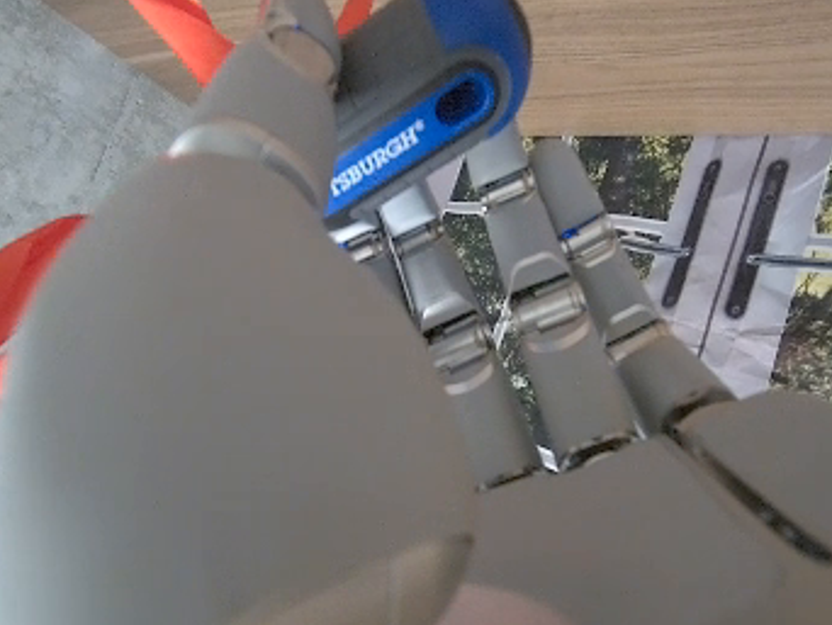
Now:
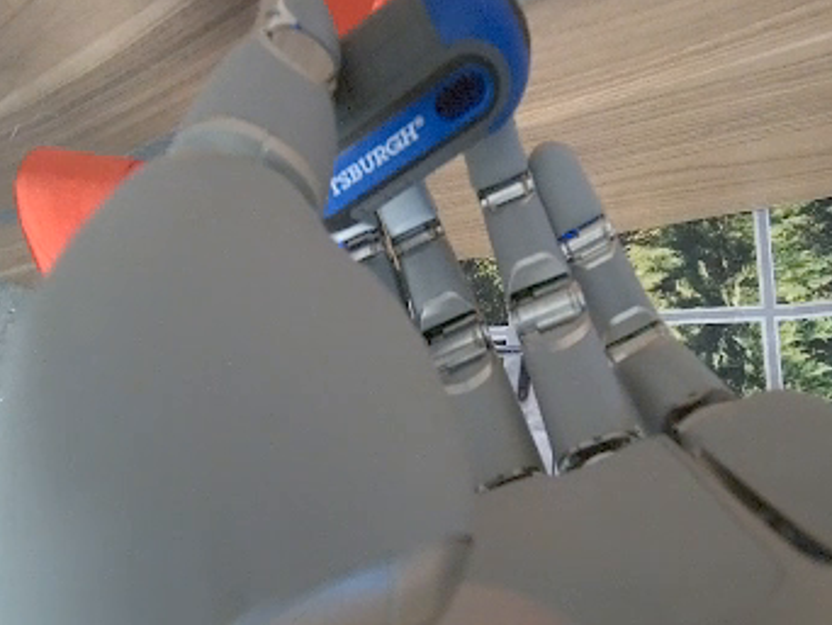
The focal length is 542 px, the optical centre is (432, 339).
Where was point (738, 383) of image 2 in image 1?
out of view
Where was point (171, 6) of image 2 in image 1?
out of view
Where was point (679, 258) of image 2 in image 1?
out of view
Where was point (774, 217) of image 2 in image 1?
out of view
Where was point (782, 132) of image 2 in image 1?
out of view
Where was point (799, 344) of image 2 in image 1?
out of view
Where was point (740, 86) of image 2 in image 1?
out of view
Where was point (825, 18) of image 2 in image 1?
out of view
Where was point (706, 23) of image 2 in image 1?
out of view
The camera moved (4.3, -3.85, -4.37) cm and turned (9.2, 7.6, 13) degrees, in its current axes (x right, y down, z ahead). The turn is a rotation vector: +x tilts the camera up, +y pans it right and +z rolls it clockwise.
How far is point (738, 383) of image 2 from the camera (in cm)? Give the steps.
In image 1: out of view, so can't triangulate
Depth: about 41.3 cm
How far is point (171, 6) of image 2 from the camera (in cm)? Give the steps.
In image 1: out of view, so can't triangulate
Depth: about 31.3 cm
